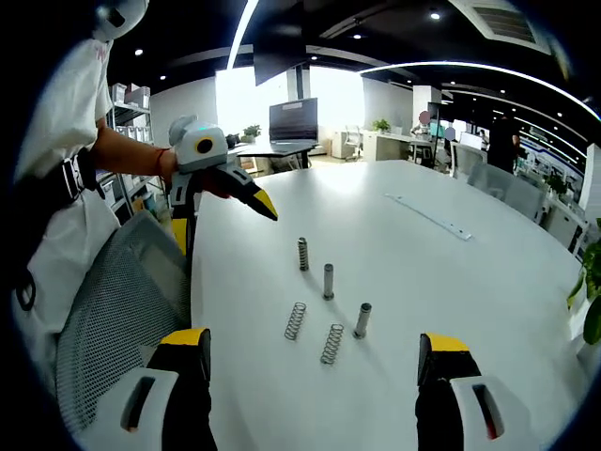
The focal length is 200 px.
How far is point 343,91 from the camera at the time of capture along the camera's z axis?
149.75 inches

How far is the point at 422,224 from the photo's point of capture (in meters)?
0.44

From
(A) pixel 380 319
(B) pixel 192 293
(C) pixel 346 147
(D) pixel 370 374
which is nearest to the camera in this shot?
(D) pixel 370 374

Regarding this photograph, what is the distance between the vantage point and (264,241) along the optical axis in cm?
40.9

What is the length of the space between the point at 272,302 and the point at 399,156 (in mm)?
4345

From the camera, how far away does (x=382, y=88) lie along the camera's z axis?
13.201 ft

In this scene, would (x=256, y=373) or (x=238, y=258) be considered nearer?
(x=256, y=373)

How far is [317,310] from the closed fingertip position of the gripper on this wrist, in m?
0.14

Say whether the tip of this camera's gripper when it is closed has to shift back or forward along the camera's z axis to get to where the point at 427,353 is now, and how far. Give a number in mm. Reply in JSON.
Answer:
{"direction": "back", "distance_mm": 51}

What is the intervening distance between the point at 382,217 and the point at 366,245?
0.448ft

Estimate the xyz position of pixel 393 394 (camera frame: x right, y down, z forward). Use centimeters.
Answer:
(9.0, 16.6, 15.3)

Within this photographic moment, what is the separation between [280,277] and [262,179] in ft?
1.93

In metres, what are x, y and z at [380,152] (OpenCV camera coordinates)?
(1.404, -1.738, 3.505)

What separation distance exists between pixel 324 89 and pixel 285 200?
4.61 m

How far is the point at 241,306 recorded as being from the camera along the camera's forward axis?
0.877 ft

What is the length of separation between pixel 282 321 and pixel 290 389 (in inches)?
3.73

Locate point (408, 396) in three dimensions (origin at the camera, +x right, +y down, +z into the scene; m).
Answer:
(0.107, 0.170, 0.145)

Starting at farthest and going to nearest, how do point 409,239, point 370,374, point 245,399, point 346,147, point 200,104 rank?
point 346,147 → point 200,104 → point 409,239 → point 370,374 → point 245,399

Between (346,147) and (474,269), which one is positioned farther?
(346,147)

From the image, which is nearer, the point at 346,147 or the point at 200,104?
the point at 200,104

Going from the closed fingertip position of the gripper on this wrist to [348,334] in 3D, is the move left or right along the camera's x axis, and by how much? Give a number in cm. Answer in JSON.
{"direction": "right", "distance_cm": 4.5}

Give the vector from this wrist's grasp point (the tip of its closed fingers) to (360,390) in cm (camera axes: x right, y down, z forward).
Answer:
(4.9, 9.8, 3.8)

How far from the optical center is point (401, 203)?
545mm

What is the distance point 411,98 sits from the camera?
172.43 inches

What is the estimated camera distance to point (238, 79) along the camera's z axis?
286.7cm

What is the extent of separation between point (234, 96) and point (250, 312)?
4353mm

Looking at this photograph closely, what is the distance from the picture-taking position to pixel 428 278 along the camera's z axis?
292 mm
